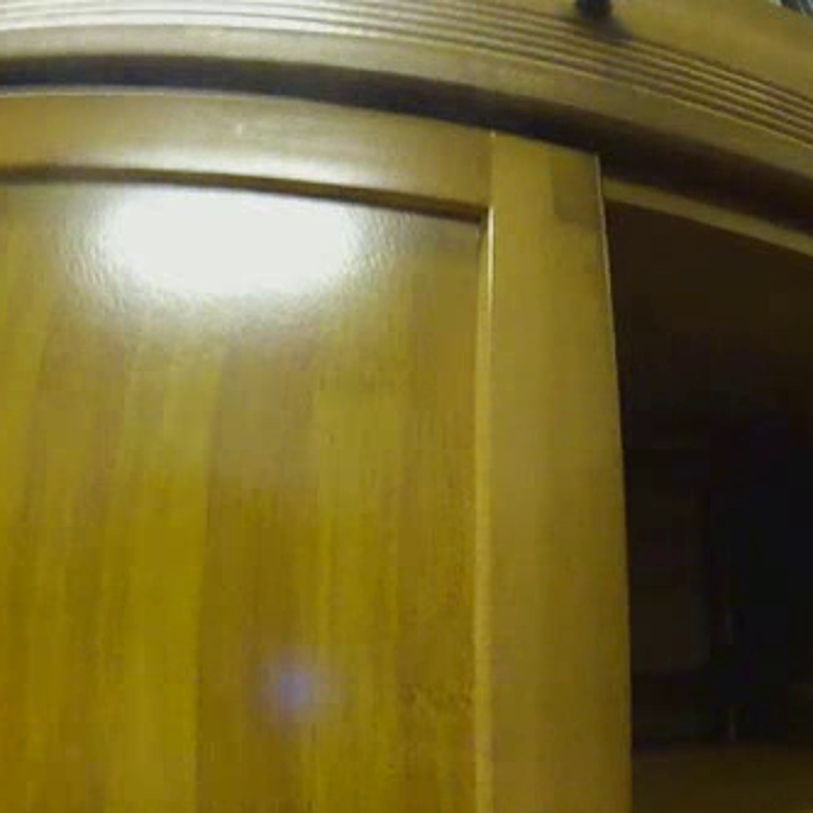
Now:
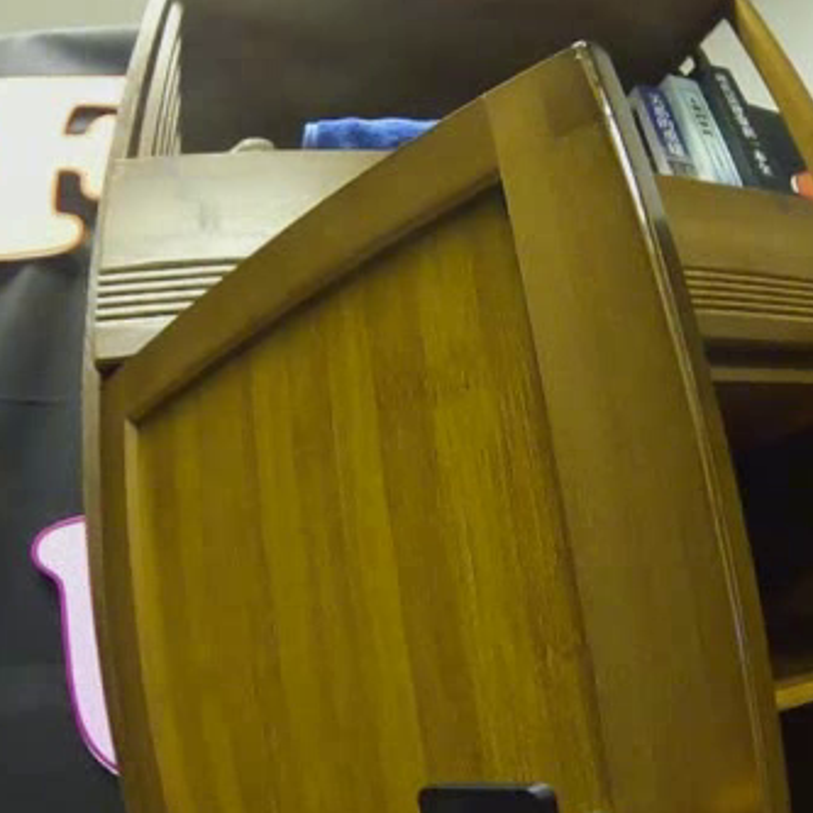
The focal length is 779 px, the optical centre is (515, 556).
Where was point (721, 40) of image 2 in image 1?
out of view
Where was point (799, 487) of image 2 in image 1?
out of view
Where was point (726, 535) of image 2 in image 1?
moved
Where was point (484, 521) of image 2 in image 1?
moved
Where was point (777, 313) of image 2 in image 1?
out of view
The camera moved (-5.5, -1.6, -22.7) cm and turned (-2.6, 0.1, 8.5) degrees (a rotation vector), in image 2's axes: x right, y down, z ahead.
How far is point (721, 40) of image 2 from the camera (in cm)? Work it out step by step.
Match in image 1: out of view, so can't triangulate
Depth: about 70.0 cm
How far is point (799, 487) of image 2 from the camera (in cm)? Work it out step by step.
Match in image 1: out of view, so can't triangulate
Depth: about 65.5 cm
